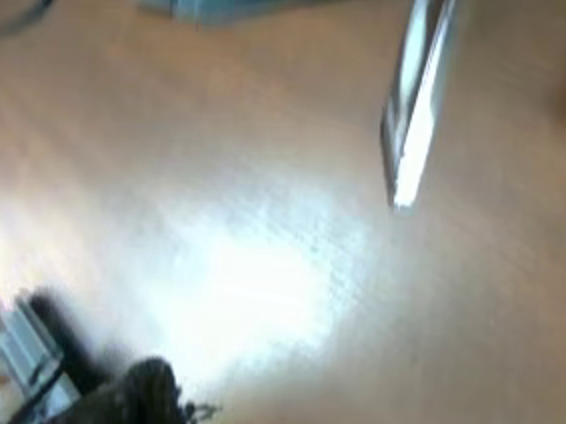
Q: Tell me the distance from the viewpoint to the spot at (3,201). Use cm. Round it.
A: 71 cm, roughly.
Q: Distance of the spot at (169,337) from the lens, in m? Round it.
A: I'd estimate 0.48 m.
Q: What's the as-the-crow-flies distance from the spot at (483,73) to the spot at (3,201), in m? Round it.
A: 0.56 m or so.
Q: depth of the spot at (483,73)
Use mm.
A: It's 290 mm away.
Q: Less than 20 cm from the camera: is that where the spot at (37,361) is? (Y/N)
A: N
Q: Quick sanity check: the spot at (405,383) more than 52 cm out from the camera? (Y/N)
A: N
